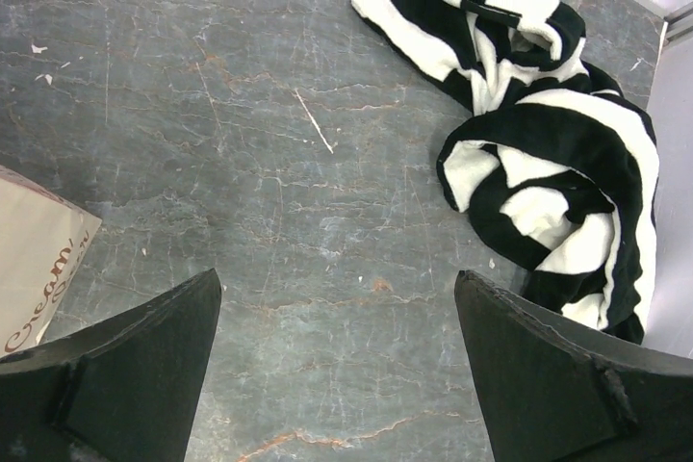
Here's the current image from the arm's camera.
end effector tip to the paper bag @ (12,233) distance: 18.3 centimetres
